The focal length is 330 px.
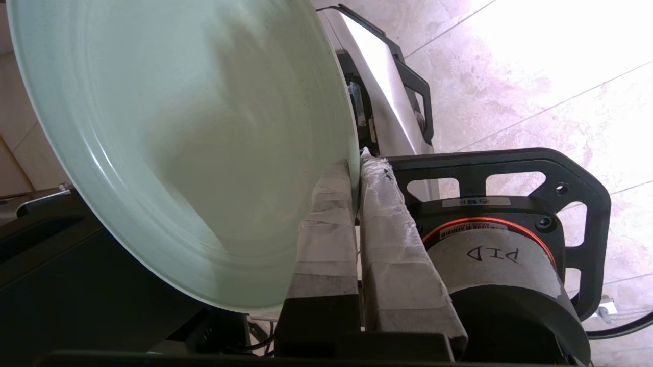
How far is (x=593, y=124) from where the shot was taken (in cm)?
90.6

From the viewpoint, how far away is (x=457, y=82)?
0.953 m

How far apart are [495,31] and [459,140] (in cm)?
31.9

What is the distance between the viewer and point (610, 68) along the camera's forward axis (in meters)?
0.834

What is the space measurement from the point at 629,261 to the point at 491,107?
0.719 metres

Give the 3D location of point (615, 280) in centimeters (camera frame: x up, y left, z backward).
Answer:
(-33.2, -99.3, -112.1)

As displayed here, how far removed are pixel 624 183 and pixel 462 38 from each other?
649 mm

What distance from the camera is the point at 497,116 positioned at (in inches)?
38.13

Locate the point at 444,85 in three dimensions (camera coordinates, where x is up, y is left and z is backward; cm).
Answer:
(29.8, -34.1, -96.9)

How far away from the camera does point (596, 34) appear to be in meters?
0.810

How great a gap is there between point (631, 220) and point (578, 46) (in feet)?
1.915

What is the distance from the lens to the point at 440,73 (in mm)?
956

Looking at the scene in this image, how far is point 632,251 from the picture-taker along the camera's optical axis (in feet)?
3.454

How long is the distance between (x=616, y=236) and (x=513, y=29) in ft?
2.464

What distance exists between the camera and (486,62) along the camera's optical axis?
908 mm

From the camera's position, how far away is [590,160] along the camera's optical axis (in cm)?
95.2

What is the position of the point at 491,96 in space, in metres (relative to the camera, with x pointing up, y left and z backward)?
(0.260, -0.471, -0.946)

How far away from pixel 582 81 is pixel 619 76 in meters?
0.078
